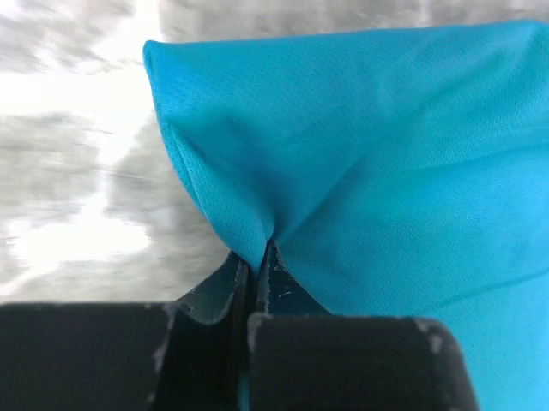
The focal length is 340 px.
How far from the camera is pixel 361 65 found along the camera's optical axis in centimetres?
12.2

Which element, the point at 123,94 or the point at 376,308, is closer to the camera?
the point at 123,94

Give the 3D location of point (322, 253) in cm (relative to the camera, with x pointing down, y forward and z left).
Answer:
(2.0, 14.8, -2.2)

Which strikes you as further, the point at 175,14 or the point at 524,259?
the point at 524,259

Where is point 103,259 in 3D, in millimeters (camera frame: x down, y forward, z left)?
(22, 144, 73)

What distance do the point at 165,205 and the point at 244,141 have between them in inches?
1.81

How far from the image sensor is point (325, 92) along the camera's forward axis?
121 millimetres

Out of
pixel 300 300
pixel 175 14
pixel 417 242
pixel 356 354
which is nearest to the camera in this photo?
pixel 356 354

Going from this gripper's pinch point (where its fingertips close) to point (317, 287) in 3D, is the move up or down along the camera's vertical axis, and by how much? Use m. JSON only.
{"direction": "down", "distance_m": 0.018}

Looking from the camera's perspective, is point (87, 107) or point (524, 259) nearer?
point (87, 107)

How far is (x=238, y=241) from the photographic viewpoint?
0.392 ft

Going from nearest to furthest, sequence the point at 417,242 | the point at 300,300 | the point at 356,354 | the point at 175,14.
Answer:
1. the point at 356,354
2. the point at 300,300
3. the point at 175,14
4. the point at 417,242

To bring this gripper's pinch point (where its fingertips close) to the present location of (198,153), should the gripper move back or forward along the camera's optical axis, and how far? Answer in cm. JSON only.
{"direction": "back", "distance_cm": 3.0}

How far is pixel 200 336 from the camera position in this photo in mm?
44

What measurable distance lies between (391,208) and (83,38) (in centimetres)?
13.7

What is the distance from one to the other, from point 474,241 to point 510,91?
67 mm

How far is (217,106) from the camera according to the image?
11.6 cm

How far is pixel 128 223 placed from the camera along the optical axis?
0.142 metres

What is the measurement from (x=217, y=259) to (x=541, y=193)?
155 millimetres

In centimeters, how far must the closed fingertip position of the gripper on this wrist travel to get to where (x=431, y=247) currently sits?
7.9

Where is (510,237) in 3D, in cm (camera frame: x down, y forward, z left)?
(1.4, 15.9, -11.4)

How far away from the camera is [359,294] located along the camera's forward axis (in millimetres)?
155

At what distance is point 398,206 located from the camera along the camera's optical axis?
14.6cm

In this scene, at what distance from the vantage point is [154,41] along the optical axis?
11.8 centimetres

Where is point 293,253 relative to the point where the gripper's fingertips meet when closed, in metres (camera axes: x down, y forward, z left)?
(0.002, -0.003, -0.015)

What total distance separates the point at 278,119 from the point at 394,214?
67 millimetres
